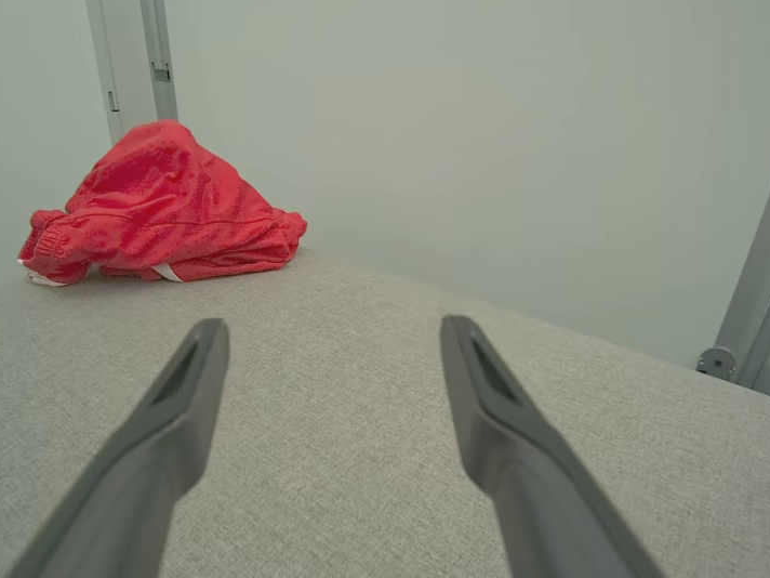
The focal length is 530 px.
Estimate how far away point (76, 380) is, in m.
0.347
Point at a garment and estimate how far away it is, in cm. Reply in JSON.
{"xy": [168, 218], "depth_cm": 45.3}
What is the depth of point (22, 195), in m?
0.919
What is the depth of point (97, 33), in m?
0.944
